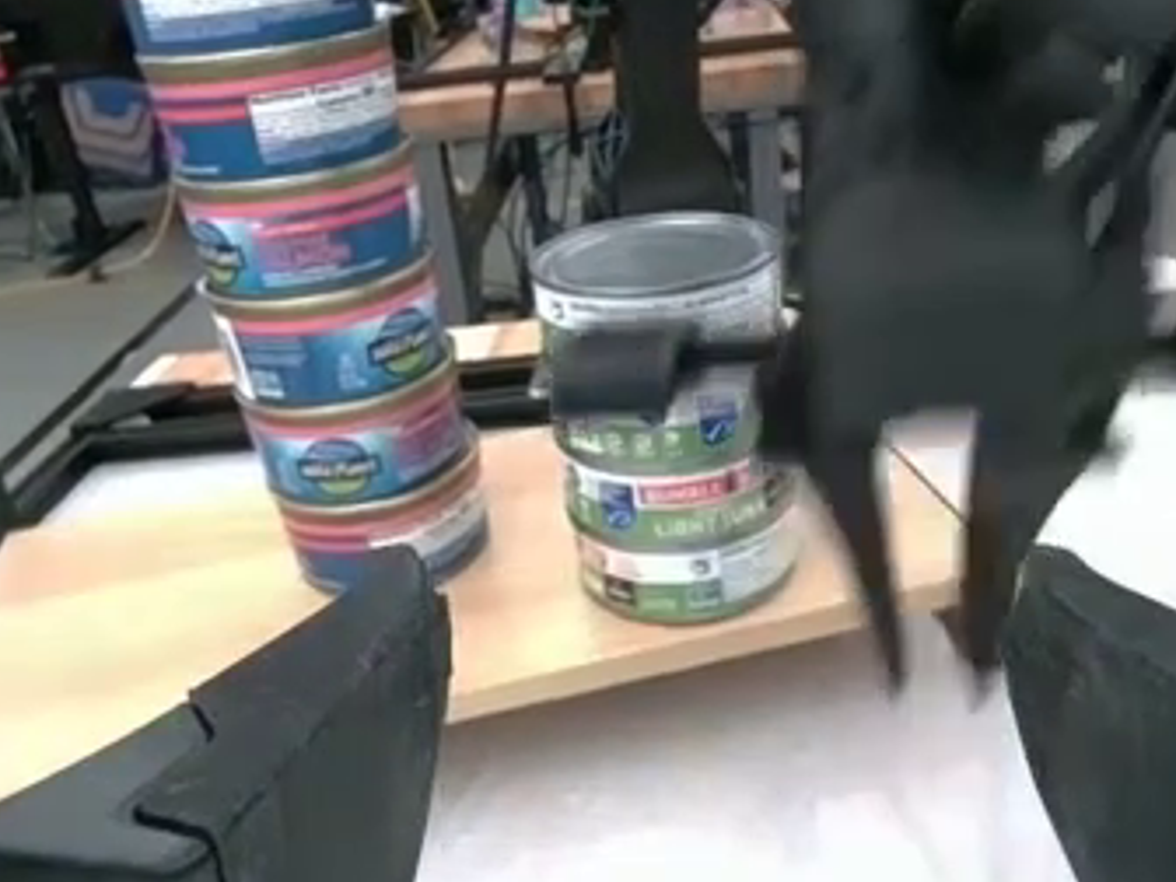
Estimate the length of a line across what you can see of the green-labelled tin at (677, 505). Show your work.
Real size ≈ 7.6 cm
Edge pixels: (568, 508), (785, 503)
Size in pixels = √((785 - 568)² + (508 - 503)²) = 217 px
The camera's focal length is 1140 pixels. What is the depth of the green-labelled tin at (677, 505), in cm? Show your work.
Depth = focal length · real size / size in pixels = 1140 · 7.6 / 217 = 39.9 cm
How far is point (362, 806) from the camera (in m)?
0.080
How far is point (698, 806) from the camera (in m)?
0.391
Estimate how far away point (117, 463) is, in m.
0.693
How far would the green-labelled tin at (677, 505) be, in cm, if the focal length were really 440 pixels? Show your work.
Depth = focal length · real size / size in pixels = 440 · 7.6 / 217 = 15.4 cm
